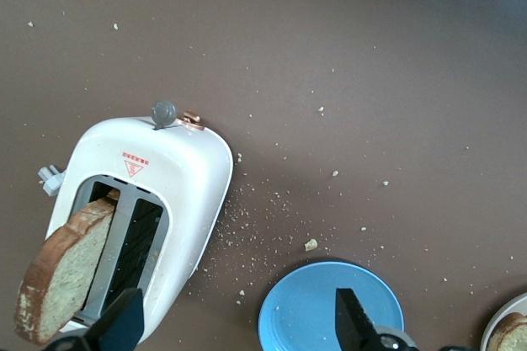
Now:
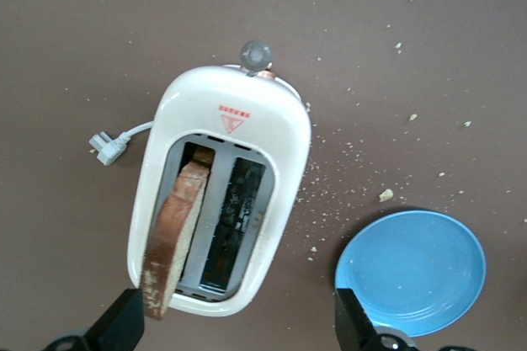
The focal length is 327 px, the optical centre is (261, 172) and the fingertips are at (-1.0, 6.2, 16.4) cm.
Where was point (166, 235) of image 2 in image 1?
[44, 262]
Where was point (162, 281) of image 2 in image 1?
[36, 305]
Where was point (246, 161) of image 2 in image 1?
[147, 202]
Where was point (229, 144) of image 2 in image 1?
[132, 186]
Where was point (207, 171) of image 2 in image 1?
[112, 208]
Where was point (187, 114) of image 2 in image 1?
[95, 158]
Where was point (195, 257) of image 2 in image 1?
[98, 287]
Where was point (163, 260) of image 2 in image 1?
[38, 285]
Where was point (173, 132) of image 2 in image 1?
[82, 172]
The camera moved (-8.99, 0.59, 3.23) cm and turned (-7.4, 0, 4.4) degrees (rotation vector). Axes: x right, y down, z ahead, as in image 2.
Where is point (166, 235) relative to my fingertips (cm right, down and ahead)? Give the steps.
Match in image 1: (44, 262)
Lens distortion: small
Corrected for the turn = (44, 262) rotated by (7.4, 0, -4.4) degrees = (56, 234)
Disparity in x = 56 - 166 = -110 px
Pixels from centre = 56 - 261 = -205 px
Depth = (focal length × move right - pixels from centre × move ahead) / disparity = (327 × (-8.99) - (-205) × 3.23) / (-110) = (-2939.73 - (-662.15)) / (-110) = -2277.58 / (-110) = 20.7 cm
Right of the camera = (x - centre x) × depth / focal length = (166 - 261) × 20.7 / 327 = -6.0 cm
Down from the camera = (y - centre y) × depth / focal length = (235 - 172) × 20.7 / 327 = 4.0 cm
Offset = (right, down, depth) - fingertips = (-6.0, 4.0, 20.7) - (-1.0, 6.2, 16.4) = (-5.0, -2.2, 4.3) cm
Between the fingers? no
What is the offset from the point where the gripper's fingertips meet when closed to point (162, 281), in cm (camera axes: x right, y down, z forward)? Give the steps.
Match in image 1: (36, 305)
Lens distortion: small
Corrected for the turn = (36, 305) rotated by (7.4, 0, -4.4) degrees = (55, 274)
Disparity in x = 55 - 162 = -107 px
Pixels from centre = 55 - 261 = -206 px
Depth = (focal length × move right - pixels from centre × move ahead) / disparity = (327 × (-8.99) - (-206) × 3.23) / (-107) = (-2939.73 - (-665.38)) / (-107) = -2274.35 / (-107) = 21.3 cm
Right of the camera = (x - centre x) × depth / focal length = (162 - 261) × 21.3 / 327 = -6.4 cm
Down from the camera = (y - centre y) × depth / focal length = (281 - 172) × 21.3 / 327 = 7.1 cm
Offset = (right, down, depth) - fingertips = (-6.4, 7.1, 21.3) - (-1.0, 6.2, 16.4) = (-5.4, 0.9, 4.9) cm
Between the fingers? no
